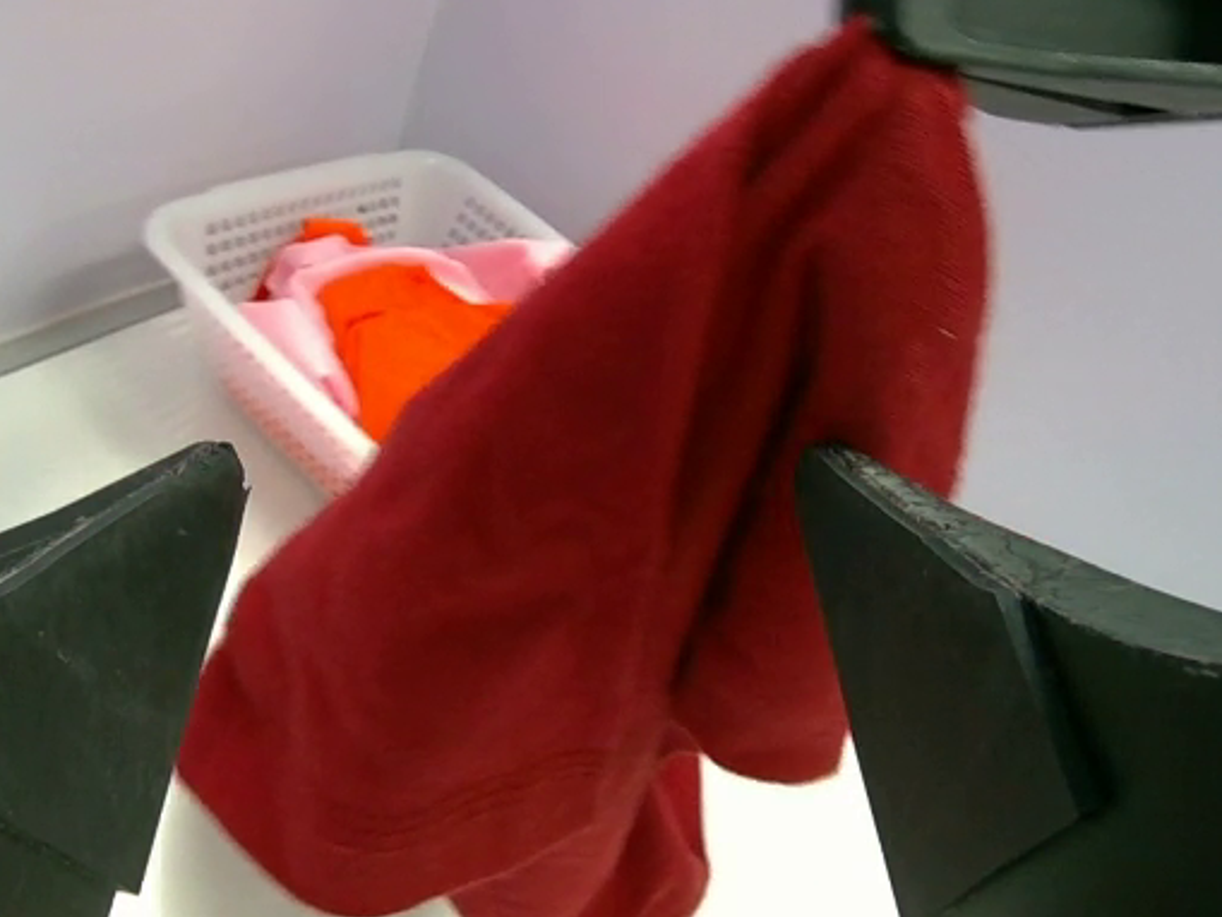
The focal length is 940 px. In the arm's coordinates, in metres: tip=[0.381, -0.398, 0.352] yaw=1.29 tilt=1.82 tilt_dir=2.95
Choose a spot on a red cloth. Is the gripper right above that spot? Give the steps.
Red cloth: pixel (466, 685)
Spot straight below the gripper: (502, 487)
Gap right in the picture ≈ 0.006 m (measured in the arm's xy plane; from this camera angle, the point appears left of the landing spot)
Gap up in the picture ≈ -0.012 m
Picture right, in the arm's axes = (cos(yaw), sin(yaw)) = (cos(1.29), sin(1.29)) = (0.277, 0.961)
Picture up, in the arm's axes = (-sin(yaw), cos(yaw)) = (-0.961, 0.277)
Move = gap right × picture right + gap up × picture up = 0.006 × (0.277, 0.961) + (-0.012) × (-0.961, 0.277) = (0.013, 0.002) m
New position = tip + move = (0.381, -0.398) + (0.013, 0.002) = (0.394, -0.396) m
Distance to move = √(0.013² + 0.002²) = 0.013 m
Lined up (within 0.02 m)? 0.013 < 0.02, so yes
